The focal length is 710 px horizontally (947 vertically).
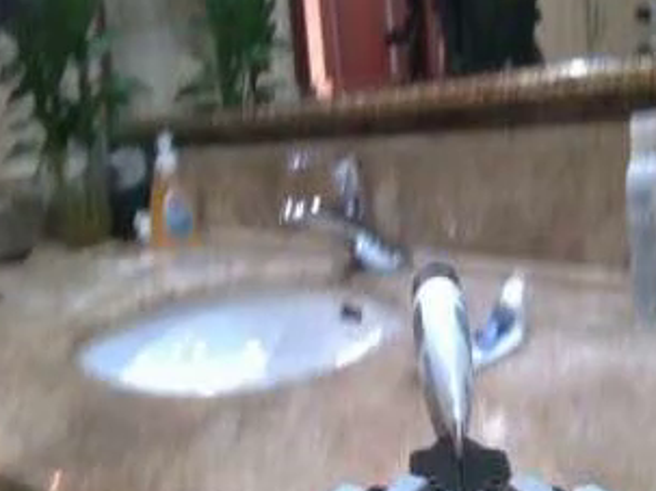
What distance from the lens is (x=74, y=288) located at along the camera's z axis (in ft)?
3.756

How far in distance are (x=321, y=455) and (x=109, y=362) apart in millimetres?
415

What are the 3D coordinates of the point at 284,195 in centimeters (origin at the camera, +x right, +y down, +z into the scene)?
(-6.4, -5.9, 112.0)

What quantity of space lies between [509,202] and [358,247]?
0.212 m

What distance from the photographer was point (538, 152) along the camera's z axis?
2.680 ft

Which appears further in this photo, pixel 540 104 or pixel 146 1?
pixel 146 1

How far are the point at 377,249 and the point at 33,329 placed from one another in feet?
1.486

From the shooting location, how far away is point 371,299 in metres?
0.844

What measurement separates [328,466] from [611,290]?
0.375 m

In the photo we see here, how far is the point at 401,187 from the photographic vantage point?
1.015 metres

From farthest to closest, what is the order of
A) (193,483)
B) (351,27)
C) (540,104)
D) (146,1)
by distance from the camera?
(351,27) > (146,1) > (540,104) > (193,483)

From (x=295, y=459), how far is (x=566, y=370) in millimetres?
223

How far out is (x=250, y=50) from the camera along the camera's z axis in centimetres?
164.8

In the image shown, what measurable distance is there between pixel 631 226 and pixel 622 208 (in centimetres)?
14.2

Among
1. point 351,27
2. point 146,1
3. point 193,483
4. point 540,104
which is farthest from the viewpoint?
point 351,27

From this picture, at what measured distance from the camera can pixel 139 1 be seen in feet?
6.004

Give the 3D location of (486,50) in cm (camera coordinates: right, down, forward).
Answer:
(45.1, -41.6, 196.1)

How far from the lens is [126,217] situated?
151.1 centimetres

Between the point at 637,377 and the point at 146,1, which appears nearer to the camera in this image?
the point at 637,377

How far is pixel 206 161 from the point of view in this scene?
1.306m

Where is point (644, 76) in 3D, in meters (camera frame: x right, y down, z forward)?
(0.322, -0.130, 0.682)

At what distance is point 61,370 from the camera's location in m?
0.792

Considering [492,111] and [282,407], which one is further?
[492,111]
